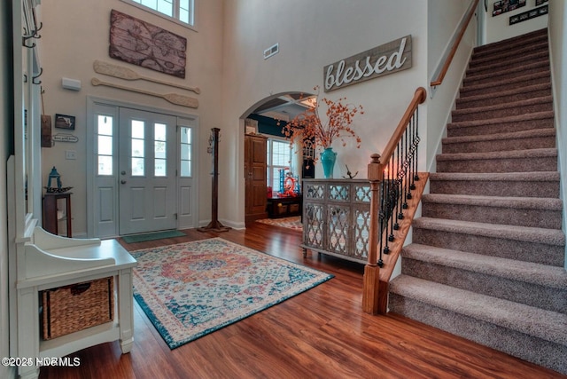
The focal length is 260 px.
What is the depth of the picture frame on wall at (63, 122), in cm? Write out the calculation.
Opposite edges: (54, 122), (75, 122)
Physical size ≈ 30.2 cm
Size in the image = 75 − 54 = 21 px
Distance from the camera = focal length × physical size ÷ size in the image = 260 × 30.2 ÷ 21 = 373.9 cm
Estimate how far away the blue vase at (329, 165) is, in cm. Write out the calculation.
Opposite edges: (331, 147), (326, 178)
Physical size ≈ 37.7 cm
Size in the image = √((331 − 326)² + (178 − 147)²) = 31 px
Distance from the camera = focal length × physical size ÷ size in the image = 260 × 37.7 ÷ 31 = 316.2 cm
